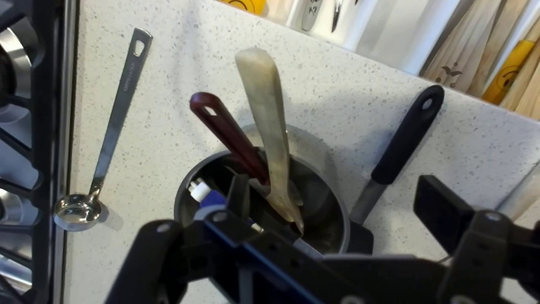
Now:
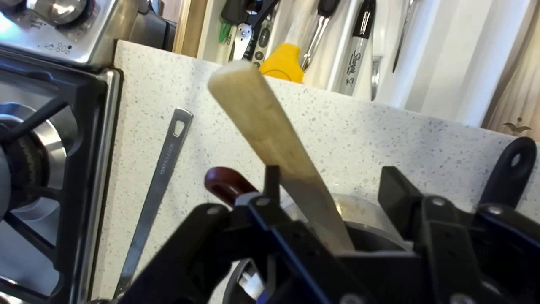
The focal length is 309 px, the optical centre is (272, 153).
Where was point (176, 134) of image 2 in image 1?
[137, 54]
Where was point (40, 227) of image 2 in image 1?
[14, 130]
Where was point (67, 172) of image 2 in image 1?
[33, 83]
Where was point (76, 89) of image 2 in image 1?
[33, 1]
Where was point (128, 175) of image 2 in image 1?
[94, 88]
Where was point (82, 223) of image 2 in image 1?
[54, 129]
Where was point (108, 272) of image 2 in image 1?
[82, 172]
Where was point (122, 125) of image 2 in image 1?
[84, 39]
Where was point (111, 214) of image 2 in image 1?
[80, 123]
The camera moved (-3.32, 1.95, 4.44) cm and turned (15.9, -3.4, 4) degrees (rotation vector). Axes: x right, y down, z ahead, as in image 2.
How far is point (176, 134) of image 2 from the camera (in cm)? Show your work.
In image 1: (137, 54)
Lens distortion: small
Without the rotation = (137, 54) rotated by (-15.9, 3.4, -4) degrees = (160, 152)
Parallax in y = 152 - 134 = 18 px
Pixels from centre = 152 - 153 = -1 px
Depth = (focal length · move down - pixels from centre · move ahead) / parallax = (309 · 1.95 - (-1) · 4.44) / 18 = (602.55 - (-4.44)) / 18 = 606.99 / 18 = 33.7 cm
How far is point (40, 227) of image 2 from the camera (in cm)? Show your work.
In image 1: (14, 130)
Lens distortion: small
Without the rotation = (14, 130) rotated by (-15.9, 3.4, -4) degrees = (40, 233)
Parallax in y = 233 - 227 = 6 px, too small to triangulate
Depth by eye ≈ 34.7 cm
